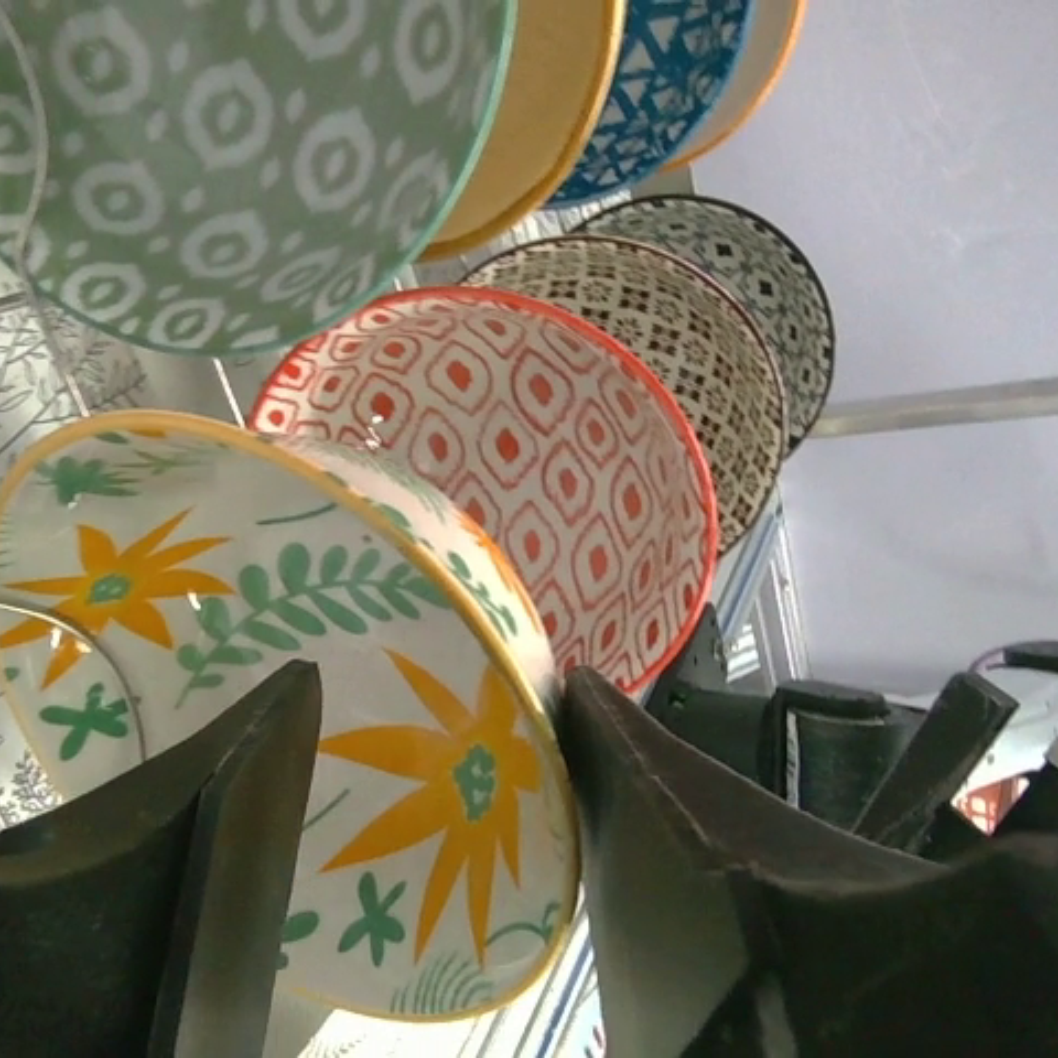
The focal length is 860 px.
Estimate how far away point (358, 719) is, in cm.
17.0
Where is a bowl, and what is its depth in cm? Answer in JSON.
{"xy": [219, 552], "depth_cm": 15.7}
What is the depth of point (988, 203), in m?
0.557
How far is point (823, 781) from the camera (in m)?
0.449
